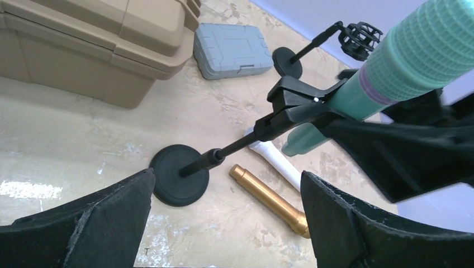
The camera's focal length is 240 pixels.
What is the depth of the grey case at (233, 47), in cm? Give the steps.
True size ≈ 12.8 cm
Opposite edges: (233, 24), (233, 77)
Apparent size = 77 − 24 = 53 px
Depth = focal length × true size ÷ apparent size = 240 × 12.8 ÷ 53 = 58.0 cm
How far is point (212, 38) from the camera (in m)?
0.510
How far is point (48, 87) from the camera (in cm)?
35.7
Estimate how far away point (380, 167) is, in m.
0.188
